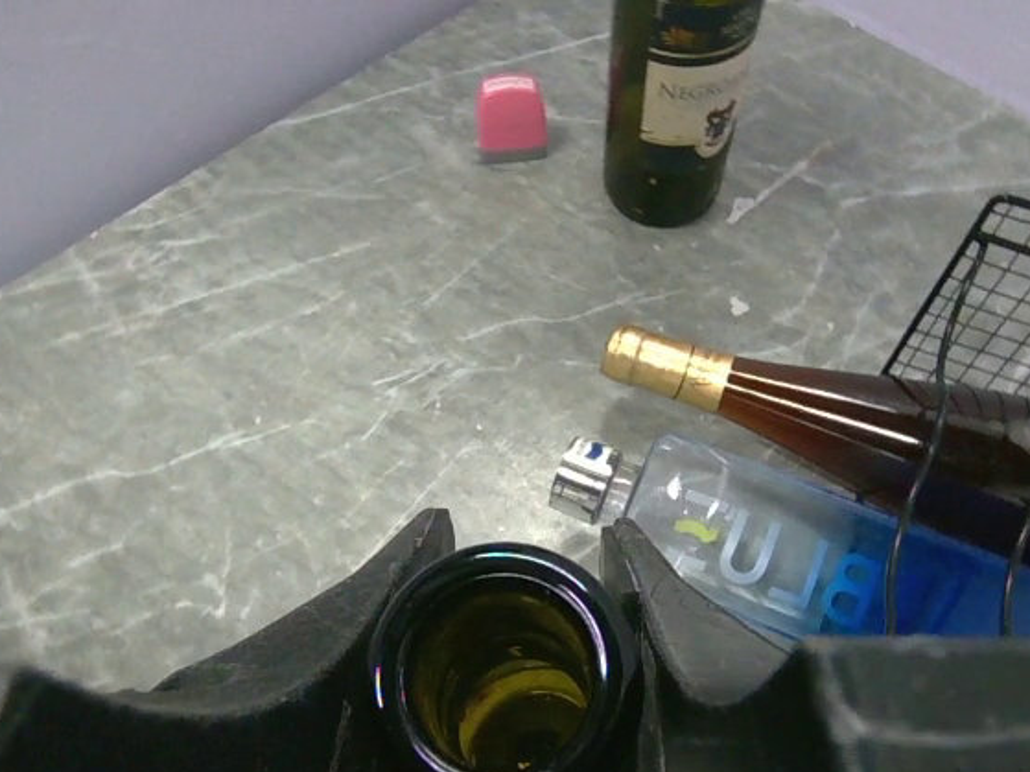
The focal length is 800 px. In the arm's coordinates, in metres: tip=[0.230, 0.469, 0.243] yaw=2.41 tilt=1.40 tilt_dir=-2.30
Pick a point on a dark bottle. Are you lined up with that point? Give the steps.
Dark bottle: pixel (457, 708)
Going straight down, the gripper lands at: (551, 750)
Error right in the picture ≈ -0.011 m
Error up in the picture ≈ -0.033 m (as if seen from straight overhead; perspective puts the point's pixel above the landing spot)
Picture right, in the arm's axes = (cos(yaw), sin(yaw)) = (cos(2.41), sin(2.41)) = (-0.744, 0.668)
Picture up, in the arm's axes = (-sin(yaw), cos(yaw)) = (-0.668, -0.744)
Move = error right * picture right + error up * picture up = -0.011 * (-0.744, 0.668) + (-0.033) * (-0.668, -0.744) = (0.030, 0.017) m
Target = tip + move = (0.230, 0.469) + (0.030, 0.017) = (0.260, 0.486) m
Length of the move = sqrt(0.030^2 + 0.017^2) = 0.034 m
Lined up (within 0.02 m)? 0.034 >= 0.02, so no
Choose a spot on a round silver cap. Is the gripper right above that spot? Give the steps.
Round silver cap: pixel (588, 465)
Going straight down, the gripper lands at: (551, 750)
Error right in the picture ≈ 0.015 m
Error up in the picture ≈ 0.103 m
Picture right, in the arm's axes = (cos(yaw), sin(yaw)) = (cos(2.41), sin(2.41)) = (-0.744, 0.668)
Picture up, in the arm's axes = (-sin(yaw), cos(yaw)) = (-0.668, -0.744)
Move = error right * picture right + error up * picture up = 0.015 * (-0.744, 0.668) + 0.103 * (-0.668, -0.744) = (-0.080, -0.067) m
Target = tip + move = (0.230, 0.469) + (-0.080, -0.067) = (0.150, 0.402) m
Length of the move = sqrt((-0.080)^2 + (-0.067)^2) = 0.104 m
Lined up (within 0.02 m)? 0.104 >= 0.02, so no
